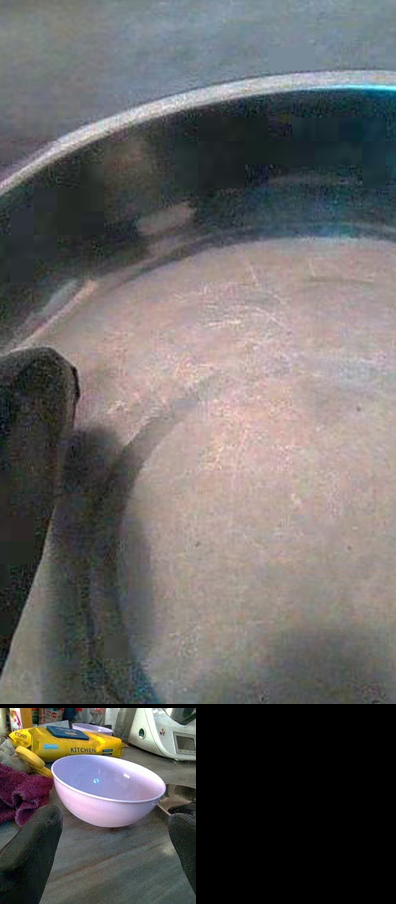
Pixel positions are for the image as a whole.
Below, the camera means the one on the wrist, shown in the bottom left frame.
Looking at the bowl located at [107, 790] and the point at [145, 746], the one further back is the point at [145, 746].
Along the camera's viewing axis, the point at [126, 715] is 26.5 inches out.
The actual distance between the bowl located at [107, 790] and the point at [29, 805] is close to 4.6 inches.
